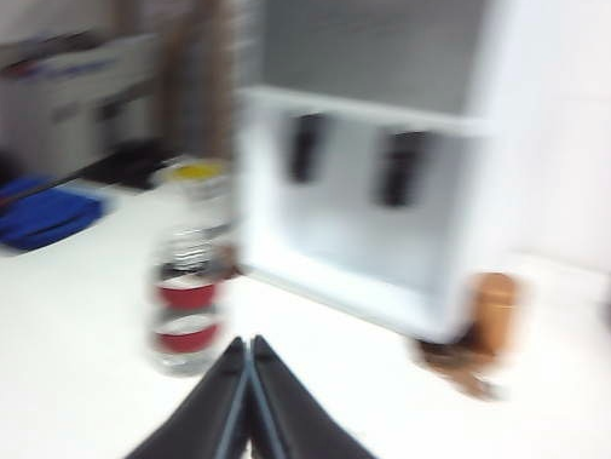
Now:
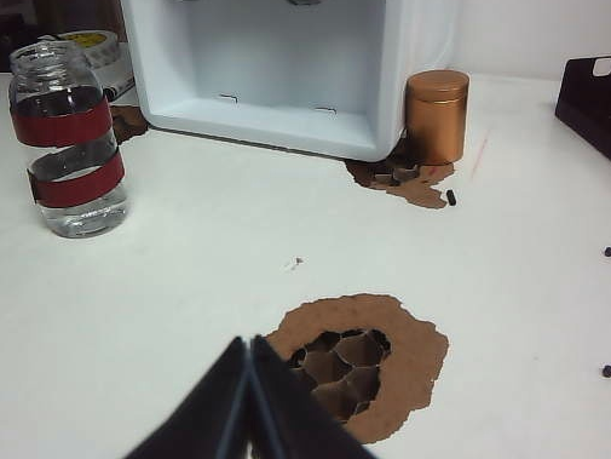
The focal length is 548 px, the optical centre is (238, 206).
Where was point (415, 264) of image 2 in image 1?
[459, 454]
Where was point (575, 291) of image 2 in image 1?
out of view
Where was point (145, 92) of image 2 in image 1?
[249, 245]
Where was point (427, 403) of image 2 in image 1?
out of view
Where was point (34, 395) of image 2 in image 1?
out of view
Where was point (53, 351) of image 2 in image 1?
out of view
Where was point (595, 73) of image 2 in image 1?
out of view
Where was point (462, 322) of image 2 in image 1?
out of view
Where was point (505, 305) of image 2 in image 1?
out of view
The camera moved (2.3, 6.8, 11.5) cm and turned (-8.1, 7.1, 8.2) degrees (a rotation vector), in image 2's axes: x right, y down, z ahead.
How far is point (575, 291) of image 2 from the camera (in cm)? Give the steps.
Match in image 1: out of view, so can't triangulate
Estimated depth: about 32.1 cm
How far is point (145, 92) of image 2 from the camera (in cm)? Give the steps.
Match in image 1: (249, 245)
Lens distortion: small
Without the rotation = (249, 245) rotated by (8.1, -7.1, -8.2) degrees = (181, 170)
Parallax in y = 170 - 92 = 78 px
Pixels from centre = 170 - 206 = -36 px
Depth = (focal length * move down - pixels from centre * move ahead) / parallax = (548 * 6.8 - (-36) * 11.5) / 78 = (3726.4 - (-414)) / 78 = 4140.4 / 78 = 53.1 cm
